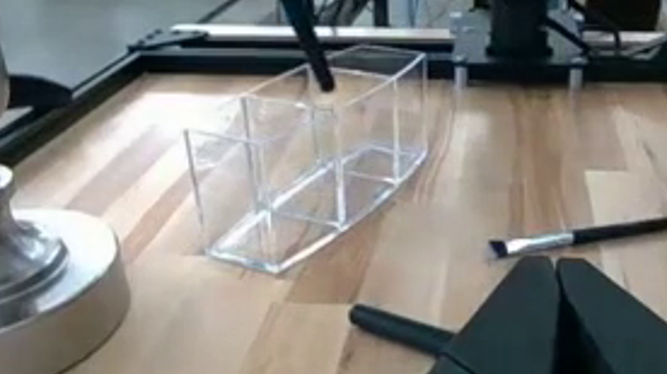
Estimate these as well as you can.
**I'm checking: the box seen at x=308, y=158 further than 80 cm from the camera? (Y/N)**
N

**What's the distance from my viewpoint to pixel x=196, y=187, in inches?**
approx. 19.4 in

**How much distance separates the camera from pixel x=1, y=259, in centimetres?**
approx. 39.1 cm

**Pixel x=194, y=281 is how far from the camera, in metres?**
approx. 0.422 m

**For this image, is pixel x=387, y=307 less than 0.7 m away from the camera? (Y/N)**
Y

